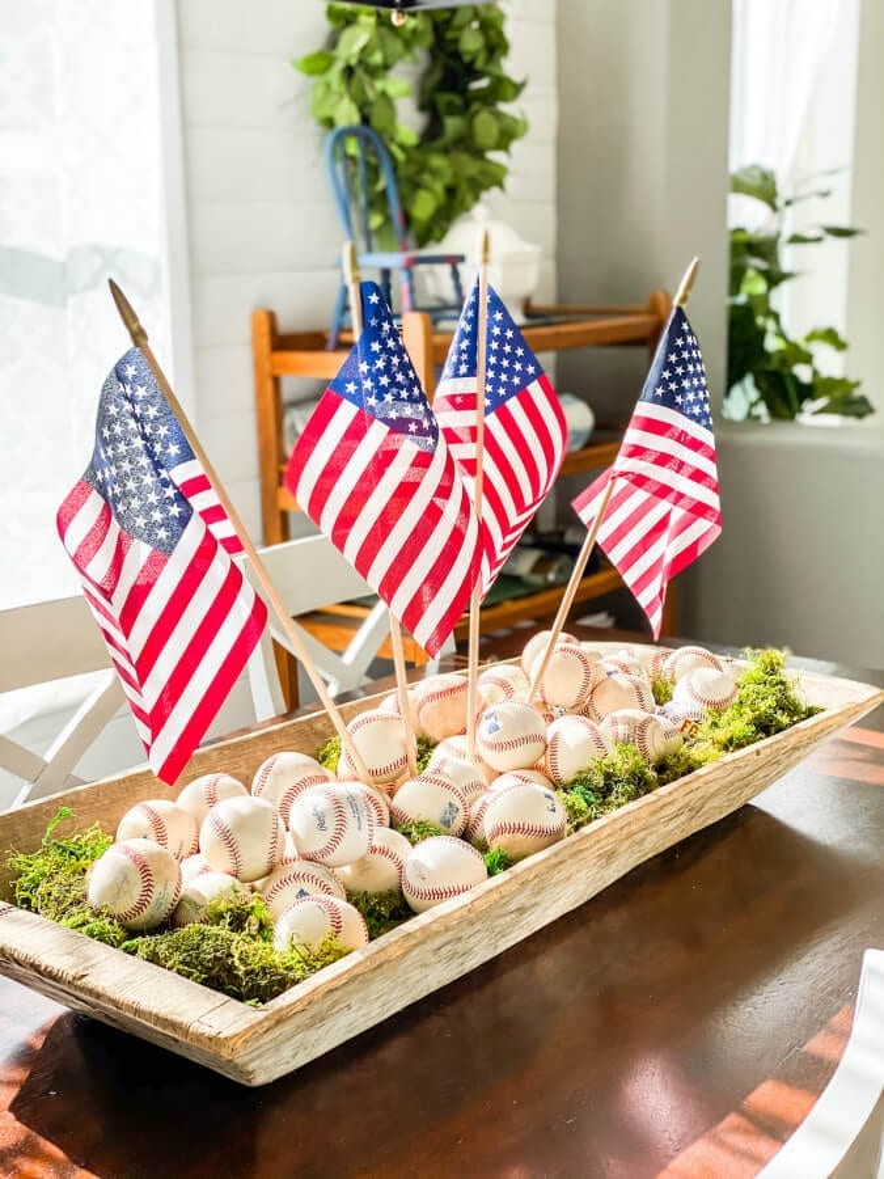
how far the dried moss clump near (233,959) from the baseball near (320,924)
0.08 m

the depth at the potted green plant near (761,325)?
4.81 m

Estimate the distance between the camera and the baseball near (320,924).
1.79 m

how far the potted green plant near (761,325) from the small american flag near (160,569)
3.06 m

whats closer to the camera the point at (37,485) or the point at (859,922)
the point at (859,922)

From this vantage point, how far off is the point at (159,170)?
3.46 m

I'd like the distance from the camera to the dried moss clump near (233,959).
1.74 m

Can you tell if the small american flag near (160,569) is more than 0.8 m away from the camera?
yep

